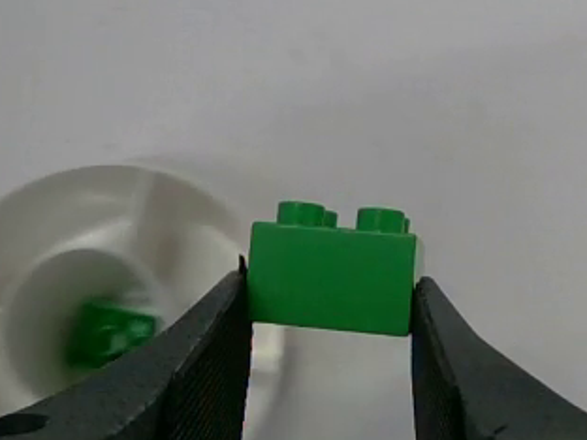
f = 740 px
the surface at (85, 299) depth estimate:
33 cm
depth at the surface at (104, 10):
45 cm
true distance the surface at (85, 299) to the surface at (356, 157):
17 cm
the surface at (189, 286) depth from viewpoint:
39 cm
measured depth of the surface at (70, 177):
33 cm
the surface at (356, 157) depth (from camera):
42 cm
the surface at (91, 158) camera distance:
43 cm
